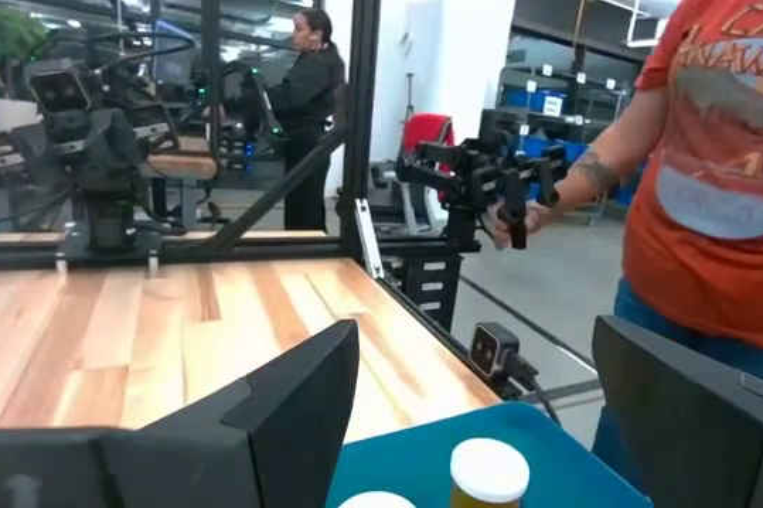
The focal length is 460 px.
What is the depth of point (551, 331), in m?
2.626
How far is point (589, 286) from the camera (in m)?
3.431
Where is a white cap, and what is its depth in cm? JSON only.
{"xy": [489, 467], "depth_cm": 27.1}
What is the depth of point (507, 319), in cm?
274.0
